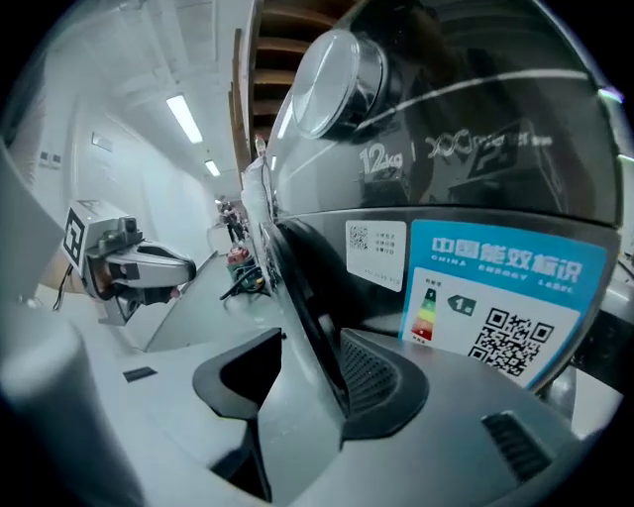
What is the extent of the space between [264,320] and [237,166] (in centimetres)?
155.4

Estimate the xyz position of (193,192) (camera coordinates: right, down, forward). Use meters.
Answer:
(-2.663, -1.310, 2.587)

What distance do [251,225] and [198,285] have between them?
1581mm

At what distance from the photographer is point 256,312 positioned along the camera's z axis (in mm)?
1154

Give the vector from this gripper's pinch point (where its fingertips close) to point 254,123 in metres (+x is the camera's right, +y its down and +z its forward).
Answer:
(-0.563, -1.247, 0.955)

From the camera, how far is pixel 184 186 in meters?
2.172

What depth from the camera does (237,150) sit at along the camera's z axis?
132.0 centimetres

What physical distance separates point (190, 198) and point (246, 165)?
2071 millimetres

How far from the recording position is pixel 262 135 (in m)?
1.169

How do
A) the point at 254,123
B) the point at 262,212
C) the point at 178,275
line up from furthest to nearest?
the point at 254,123 > the point at 262,212 > the point at 178,275

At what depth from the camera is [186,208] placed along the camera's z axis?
219.6 centimetres

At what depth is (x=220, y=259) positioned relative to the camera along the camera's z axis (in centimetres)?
285.5

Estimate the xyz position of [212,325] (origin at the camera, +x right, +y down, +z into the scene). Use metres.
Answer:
(-0.874, 0.615, 1.041)

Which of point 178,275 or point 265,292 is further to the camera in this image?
point 265,292

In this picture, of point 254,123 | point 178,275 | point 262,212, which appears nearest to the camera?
point 178,275

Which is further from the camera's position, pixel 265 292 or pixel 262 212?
pixel 265 292

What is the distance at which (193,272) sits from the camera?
14.5 centimetres

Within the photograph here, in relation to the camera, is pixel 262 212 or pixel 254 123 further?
pixel 254 123

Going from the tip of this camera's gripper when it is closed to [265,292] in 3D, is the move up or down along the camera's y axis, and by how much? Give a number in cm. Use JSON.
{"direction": "down", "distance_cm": 34.4}

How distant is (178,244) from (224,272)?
83.1 centimetres

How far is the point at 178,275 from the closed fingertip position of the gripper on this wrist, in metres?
0.148

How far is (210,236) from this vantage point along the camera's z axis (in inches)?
122.80

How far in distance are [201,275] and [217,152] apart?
2.724 meters

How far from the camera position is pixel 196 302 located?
1.381 m

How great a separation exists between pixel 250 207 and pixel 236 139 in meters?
1.088

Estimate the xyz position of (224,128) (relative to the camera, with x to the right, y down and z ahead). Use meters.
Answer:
(-1.624, -2.210, 1.938)
